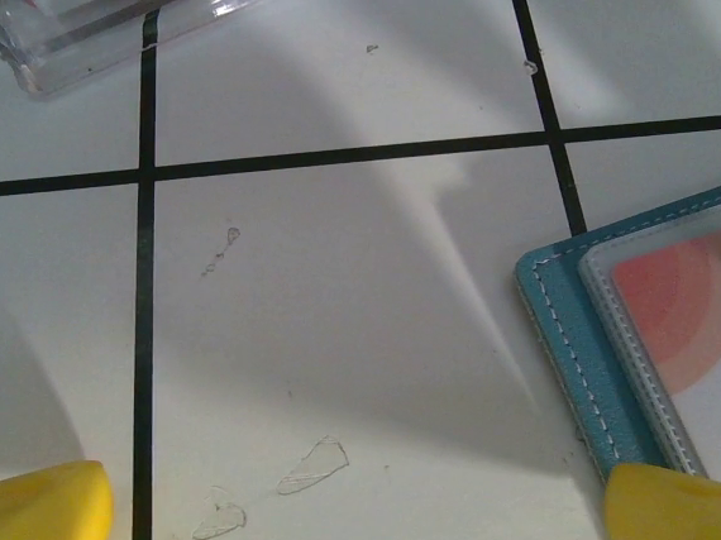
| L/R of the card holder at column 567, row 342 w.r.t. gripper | right |
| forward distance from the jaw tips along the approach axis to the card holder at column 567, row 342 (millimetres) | 21 |
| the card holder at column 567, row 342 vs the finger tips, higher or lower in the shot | higher |
